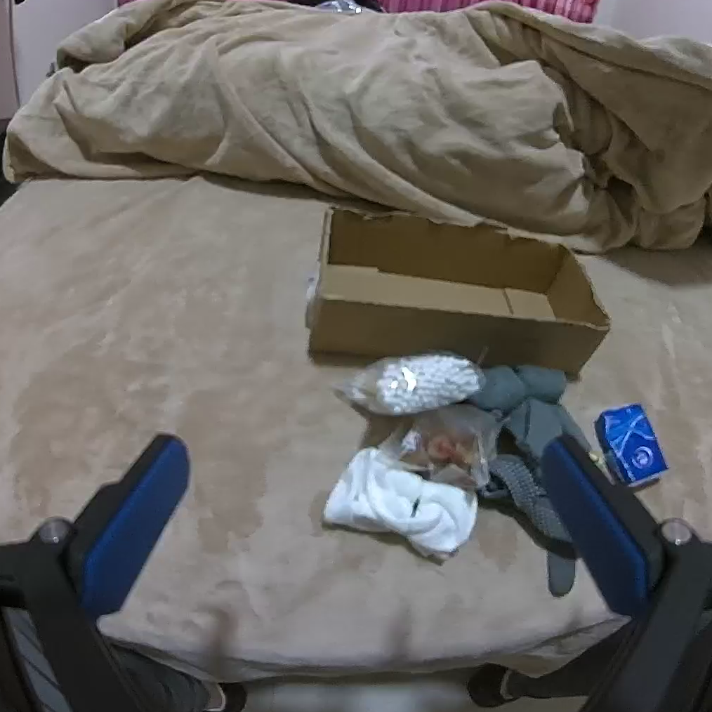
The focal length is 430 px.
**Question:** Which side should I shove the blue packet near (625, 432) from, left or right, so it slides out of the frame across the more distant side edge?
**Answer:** right

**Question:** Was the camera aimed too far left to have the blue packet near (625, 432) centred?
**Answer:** yes

